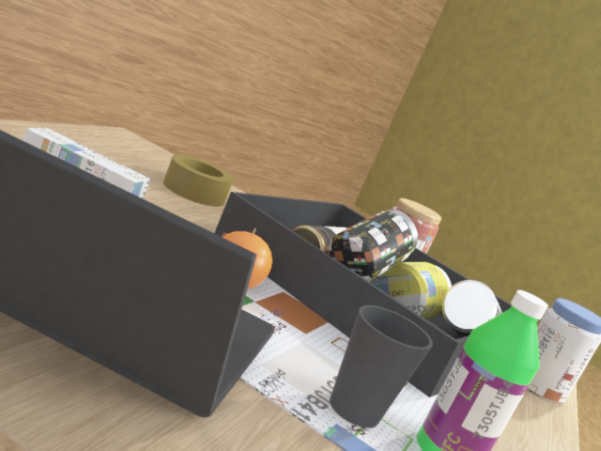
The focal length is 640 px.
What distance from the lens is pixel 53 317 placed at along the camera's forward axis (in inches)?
20.99

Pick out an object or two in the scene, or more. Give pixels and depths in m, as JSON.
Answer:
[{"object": "laptop", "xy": [124, 280], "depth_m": 0.464}, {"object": "bottle", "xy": [485, 381], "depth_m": 0.592}, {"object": "box", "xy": [87, 160], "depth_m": 0.955}]

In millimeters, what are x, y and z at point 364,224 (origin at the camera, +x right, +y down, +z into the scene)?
(87, -2, 867)

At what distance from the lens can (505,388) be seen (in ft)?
1.933

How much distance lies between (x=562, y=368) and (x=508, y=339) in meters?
0.343

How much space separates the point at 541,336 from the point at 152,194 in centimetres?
62.7

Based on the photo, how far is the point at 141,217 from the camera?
416mm

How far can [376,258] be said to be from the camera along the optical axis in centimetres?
83.4

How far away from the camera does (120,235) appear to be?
435 mm

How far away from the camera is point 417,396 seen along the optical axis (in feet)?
2.418

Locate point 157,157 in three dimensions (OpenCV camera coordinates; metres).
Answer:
(-0.284, -0.135, 1.278)

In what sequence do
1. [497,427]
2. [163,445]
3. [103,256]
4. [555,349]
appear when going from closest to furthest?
[103,256], [163,445], [497,427], [555,349]

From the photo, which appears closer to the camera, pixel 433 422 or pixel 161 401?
pixel 161 401

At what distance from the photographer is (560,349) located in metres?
0.874

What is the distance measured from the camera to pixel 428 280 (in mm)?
905

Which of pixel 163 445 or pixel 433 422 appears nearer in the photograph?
pixel 163 445

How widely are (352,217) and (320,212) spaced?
0.066 m

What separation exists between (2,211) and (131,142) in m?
0.860
